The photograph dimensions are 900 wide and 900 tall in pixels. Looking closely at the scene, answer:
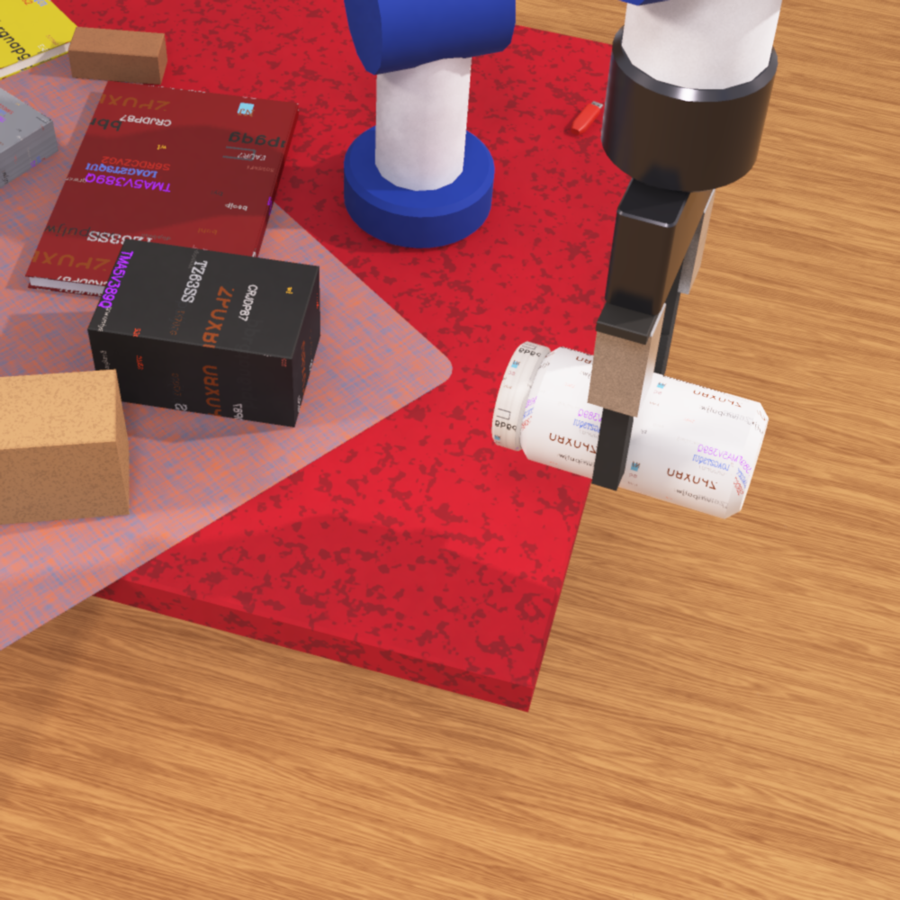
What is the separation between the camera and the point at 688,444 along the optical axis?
726 mm

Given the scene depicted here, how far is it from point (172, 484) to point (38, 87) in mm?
379

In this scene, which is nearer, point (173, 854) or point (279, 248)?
point (279, 248)

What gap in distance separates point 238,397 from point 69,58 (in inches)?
13.72

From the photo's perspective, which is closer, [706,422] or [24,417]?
[706,422]

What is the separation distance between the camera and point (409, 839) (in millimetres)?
1400

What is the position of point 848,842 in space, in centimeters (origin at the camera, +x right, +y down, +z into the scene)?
(37.6, 37.1, 142.1)

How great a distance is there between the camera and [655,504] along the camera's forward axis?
5.457ft

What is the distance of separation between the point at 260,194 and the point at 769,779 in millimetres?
798

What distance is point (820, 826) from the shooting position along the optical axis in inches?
56.30

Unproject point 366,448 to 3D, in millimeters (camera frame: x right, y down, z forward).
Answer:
(-49, -1, 884)

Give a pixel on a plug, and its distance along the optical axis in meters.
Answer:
(586, 118), 1.076 meters

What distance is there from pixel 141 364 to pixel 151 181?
191 millimetres

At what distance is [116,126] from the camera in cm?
103.7

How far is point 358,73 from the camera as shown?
110.7 cm

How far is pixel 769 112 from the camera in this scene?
2.113 m

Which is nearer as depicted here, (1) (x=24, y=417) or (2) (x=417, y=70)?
(1) (x=24, y=417)

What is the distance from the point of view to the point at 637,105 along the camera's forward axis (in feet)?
1.935
